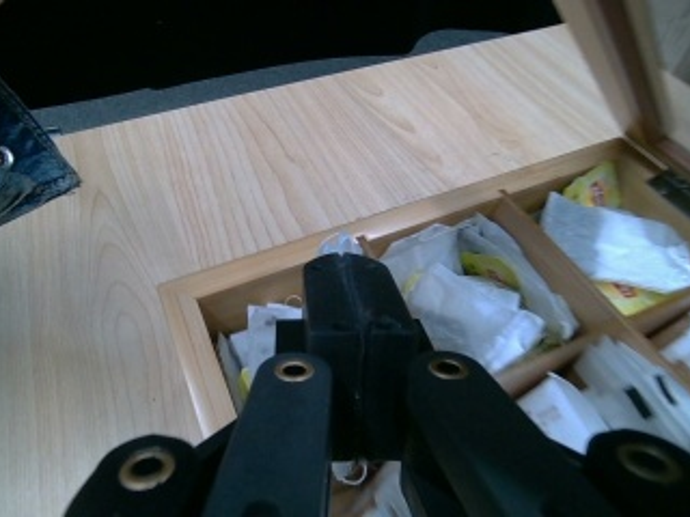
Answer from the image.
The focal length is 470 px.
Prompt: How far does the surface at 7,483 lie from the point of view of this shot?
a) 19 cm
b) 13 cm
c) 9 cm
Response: a

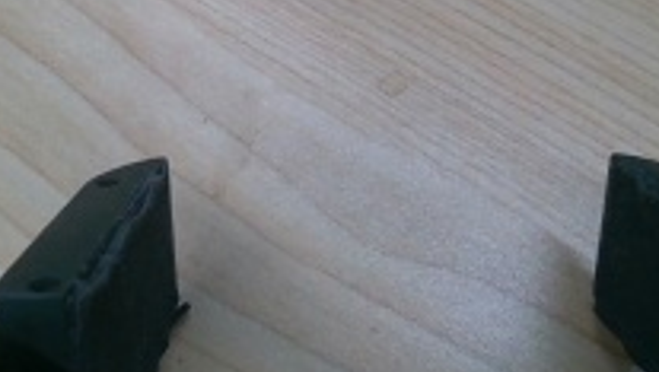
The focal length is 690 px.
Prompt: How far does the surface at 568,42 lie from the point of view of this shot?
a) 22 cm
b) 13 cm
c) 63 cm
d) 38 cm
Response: b

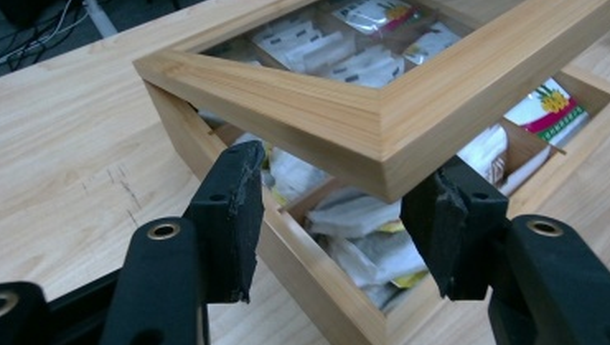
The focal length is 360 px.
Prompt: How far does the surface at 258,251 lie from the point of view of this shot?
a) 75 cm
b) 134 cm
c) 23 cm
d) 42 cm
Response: c

